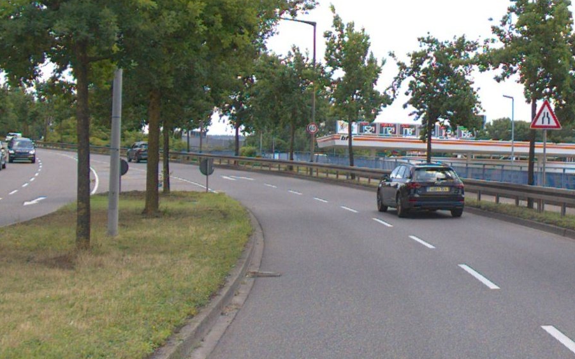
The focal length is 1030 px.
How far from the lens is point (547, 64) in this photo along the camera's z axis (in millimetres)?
28723

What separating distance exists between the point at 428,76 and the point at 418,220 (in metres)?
16.2

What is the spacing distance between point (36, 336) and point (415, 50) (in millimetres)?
33588

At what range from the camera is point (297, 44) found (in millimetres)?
65437

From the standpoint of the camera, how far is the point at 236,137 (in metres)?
76.4

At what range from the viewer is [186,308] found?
9750 millimetres

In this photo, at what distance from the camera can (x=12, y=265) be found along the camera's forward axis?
14.7 m

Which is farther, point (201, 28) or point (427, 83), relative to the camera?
point (427, 83)

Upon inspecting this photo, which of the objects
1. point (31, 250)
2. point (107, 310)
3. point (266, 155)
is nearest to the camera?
point (107, 310)

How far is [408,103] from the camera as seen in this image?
40707 mm

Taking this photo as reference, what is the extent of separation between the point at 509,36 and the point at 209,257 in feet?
50.4

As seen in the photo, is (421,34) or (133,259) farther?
(421,34)

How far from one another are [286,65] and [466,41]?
2500 cm

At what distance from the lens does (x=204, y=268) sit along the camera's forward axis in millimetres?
13281

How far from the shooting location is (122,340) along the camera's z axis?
7.95m

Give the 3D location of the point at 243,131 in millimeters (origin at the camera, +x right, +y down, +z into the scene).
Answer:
(-3272, -3542, 79417)

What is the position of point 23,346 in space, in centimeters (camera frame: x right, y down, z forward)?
(-196, 119, 804)

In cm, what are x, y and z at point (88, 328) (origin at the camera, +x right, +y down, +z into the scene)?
(-165, 119, 890)

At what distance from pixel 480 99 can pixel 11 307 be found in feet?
100

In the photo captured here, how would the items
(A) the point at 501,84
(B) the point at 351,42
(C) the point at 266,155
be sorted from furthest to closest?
(C) the point at 266,155
(B) the point at 351,42
(A) the point at 501,84

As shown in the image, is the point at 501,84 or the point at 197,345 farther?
the point at 501,84

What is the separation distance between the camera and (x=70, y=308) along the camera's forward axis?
1015cm

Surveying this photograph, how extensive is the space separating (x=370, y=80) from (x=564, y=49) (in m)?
25.2
